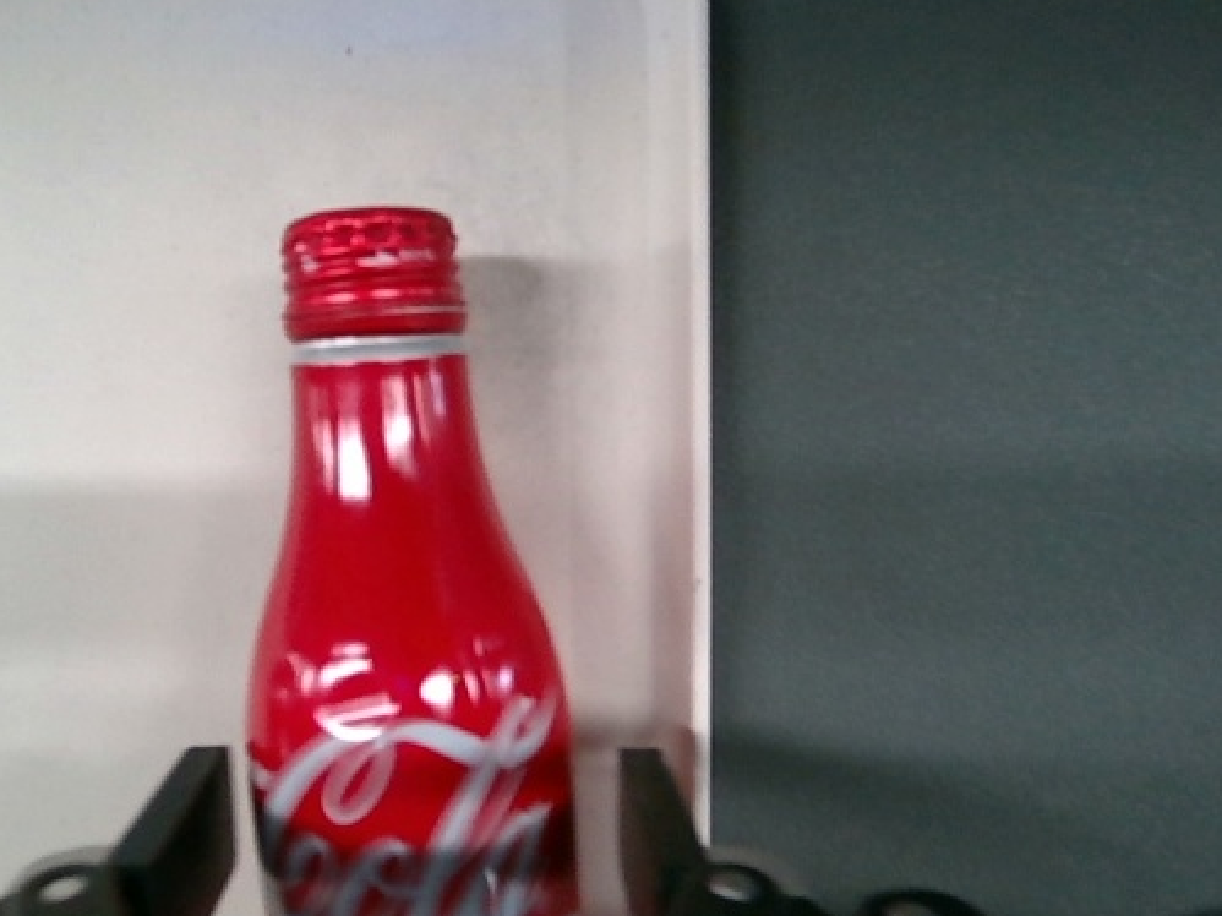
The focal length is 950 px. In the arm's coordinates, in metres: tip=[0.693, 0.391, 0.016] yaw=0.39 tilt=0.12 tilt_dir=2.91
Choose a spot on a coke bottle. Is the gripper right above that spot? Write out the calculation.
Coke bottle: at (412, 684)
Where the gripper would land: (412, 788)
Offset right in the image ≈ 0.004 m
Offset up in the image ≈ 0.022 m
Image right, in the arm's axes = (cos(yaw), sin(yaw)) = (cos(0.39), sin(0.39)) = (0.925, 0.380)
Image up, in the arm's axes = (-sin(yaw), cos(yaw)) = (-0.380, 0.925)
Move = offset right × image right + offset up × image up = 0.004 × (0.925, 0.380) + 0.022 × (-0.380, 0.925) = (-0.005, 0.022) m
New position = tip + move = (0.693, 0.391) + (-0.005, 0.022) = (0.688, 0.413) m
Distance to move = √((-0.005)² + 0.022²) = 0.023 m
Lined up (within 0.02 m)? 0.023 ≥ 0.02, so no
